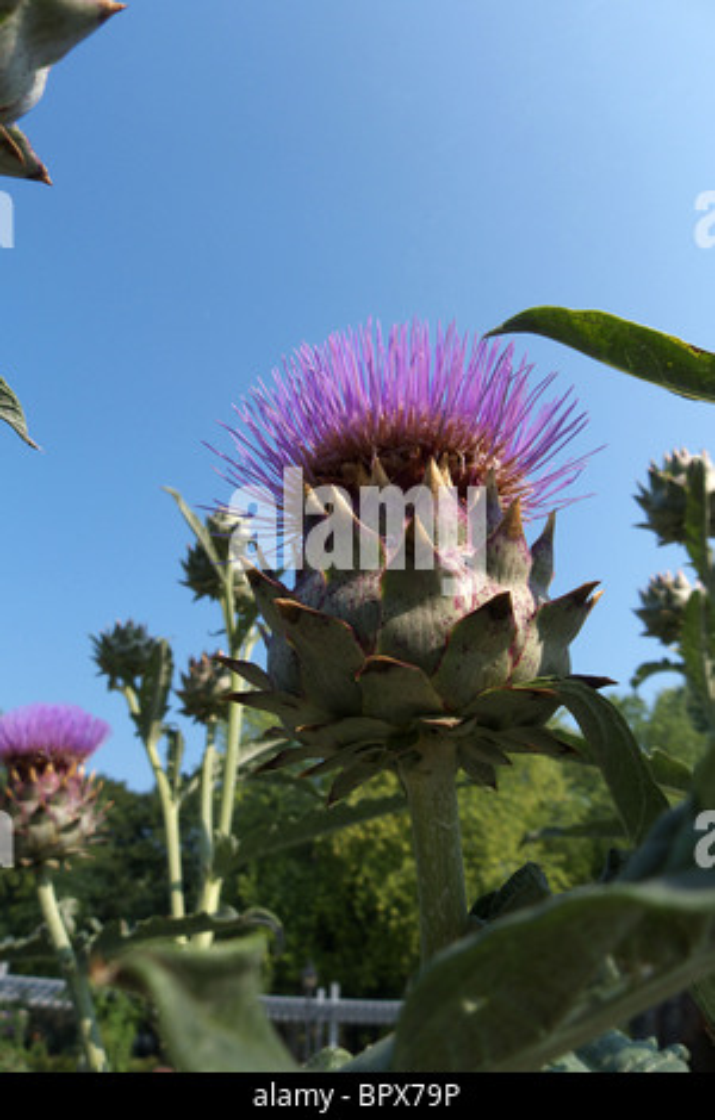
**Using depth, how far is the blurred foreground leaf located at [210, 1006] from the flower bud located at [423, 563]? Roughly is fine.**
~20 centimeters

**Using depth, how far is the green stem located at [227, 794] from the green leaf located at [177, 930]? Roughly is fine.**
~19 centimeters

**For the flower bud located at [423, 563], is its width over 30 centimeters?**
no

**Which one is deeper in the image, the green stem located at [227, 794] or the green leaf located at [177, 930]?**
the green stem

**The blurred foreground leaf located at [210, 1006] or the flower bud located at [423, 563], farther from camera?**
the flower bud

